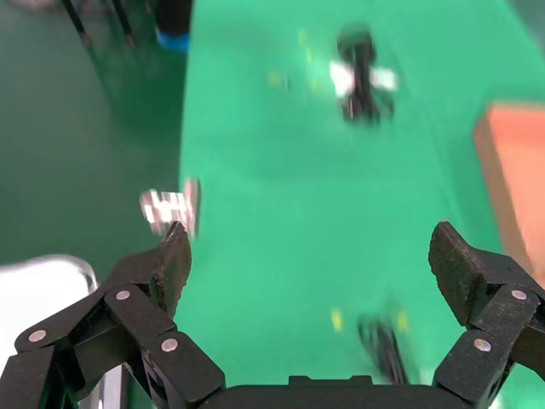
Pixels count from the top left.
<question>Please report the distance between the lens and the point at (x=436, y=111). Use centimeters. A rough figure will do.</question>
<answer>I'd say 54 cm.</answer>
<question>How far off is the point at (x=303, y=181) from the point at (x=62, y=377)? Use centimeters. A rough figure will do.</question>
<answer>Approximately 41 cm.</answer>
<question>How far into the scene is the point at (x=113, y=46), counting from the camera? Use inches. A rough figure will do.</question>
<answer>I'd say 62 in.</answer>
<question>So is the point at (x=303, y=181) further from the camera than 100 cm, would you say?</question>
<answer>No</answer>
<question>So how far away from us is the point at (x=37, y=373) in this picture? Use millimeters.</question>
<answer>That's 76 mm.</answer>
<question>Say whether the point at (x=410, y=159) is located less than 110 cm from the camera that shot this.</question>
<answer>Yes</answer>
